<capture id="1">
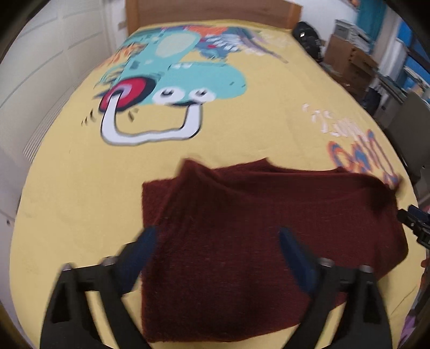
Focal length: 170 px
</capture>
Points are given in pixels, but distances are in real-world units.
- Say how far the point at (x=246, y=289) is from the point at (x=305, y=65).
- approx 107.8 centimetres
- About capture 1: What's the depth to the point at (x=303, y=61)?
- Roughly 72.2 centimetres.
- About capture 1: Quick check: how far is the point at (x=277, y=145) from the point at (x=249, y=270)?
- It's about 23.0 centimetres.
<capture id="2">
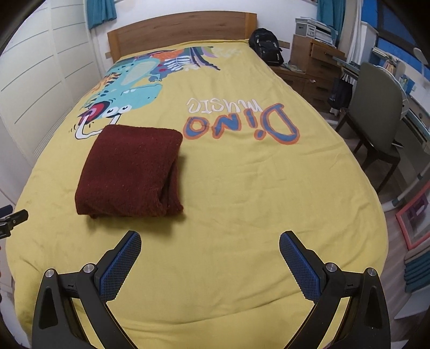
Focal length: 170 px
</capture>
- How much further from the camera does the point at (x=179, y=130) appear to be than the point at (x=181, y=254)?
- By about 18.9 centimetres.
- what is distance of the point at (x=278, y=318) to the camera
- It's roughly 19.0 centimetres from the lens.
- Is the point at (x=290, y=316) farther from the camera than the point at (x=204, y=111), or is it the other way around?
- It's the point at (x=204, y=111).
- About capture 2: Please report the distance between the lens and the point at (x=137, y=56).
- Its depth is about 112.5 centimetres.
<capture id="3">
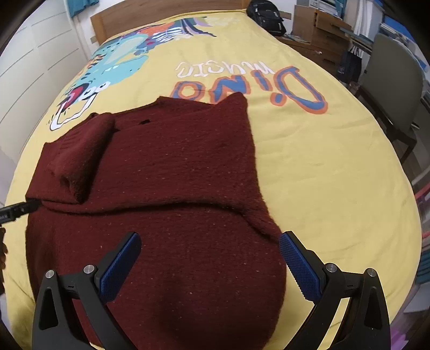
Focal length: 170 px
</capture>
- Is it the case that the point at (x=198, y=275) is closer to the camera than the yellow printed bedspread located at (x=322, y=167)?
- Yes.
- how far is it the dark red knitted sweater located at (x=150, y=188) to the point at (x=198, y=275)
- 11.6 centimetres or so.
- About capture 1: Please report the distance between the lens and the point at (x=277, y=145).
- Roughly 30.3 centimetres from the viewpoint.
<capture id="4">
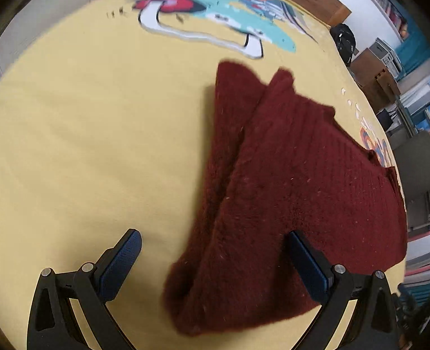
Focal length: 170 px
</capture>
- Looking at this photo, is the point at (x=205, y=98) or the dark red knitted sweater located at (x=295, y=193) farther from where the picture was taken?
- Farther: the point at (x=205, y=98)
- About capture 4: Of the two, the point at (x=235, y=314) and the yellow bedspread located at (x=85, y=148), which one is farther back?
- The yellow bedspread located at (x=85, y=148) is the more distant one.
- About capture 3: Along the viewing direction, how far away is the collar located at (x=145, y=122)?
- About 26.1 centimetres.
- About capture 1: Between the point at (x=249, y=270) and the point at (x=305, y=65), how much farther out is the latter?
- Roughly 50.9 centimetres.
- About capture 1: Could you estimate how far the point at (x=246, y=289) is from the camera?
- About 17.0 centimetres from the camera.
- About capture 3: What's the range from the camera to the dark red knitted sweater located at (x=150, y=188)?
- Maybe 19.6 centimetres.
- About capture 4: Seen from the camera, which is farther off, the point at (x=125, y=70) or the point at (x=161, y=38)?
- I'd go with the point at (x=161, y=38).
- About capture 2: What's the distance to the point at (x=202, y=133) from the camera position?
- The camera is 44.9 centimetres from the point at (x=202, y=133).
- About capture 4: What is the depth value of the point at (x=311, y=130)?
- It's roughly 15.0 centimetres from the lens.
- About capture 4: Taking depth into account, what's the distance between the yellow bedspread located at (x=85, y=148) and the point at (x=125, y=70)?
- It's about 9.7 centimetres.
